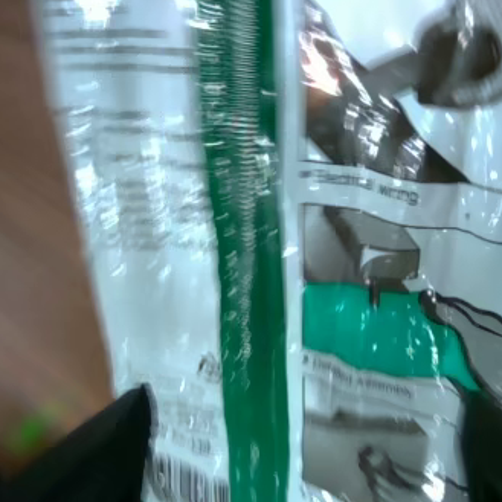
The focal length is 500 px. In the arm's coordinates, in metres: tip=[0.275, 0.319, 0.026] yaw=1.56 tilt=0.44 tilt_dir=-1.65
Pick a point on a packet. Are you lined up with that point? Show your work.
Packet: at (347, 121)
Going straight down, the gripper lands at: (354, 341)
Gap right in the picture ≈ -0.004 m
Gap up in the picture ≈ 0.051 m
Picture right, in the arm's axes = (cos(yaw), sin(yaw)) = (cos(1.56), sin(1.56)) = (0.011, 1.000)
Picture up, in the arm's axes = (-sin(yaw), cos(yaw)) = (-1.000, 0.011)
Move = gap right · picture right + gap up · picture up = -0.004 · (0.011, 1.000) + 0.051 · (-1.000, 0.011) = (-0.051, -0.003) m
Goal = tip + move = (0.275, 0.319) + (-0.051, -0.003) = (0.224, 0.316) m
Length of the move = √((-0.051)² + (-0.003)²) = 0.051 m
Lined up (within 0.02 m)? 0.051 ≥ 0.02, so no
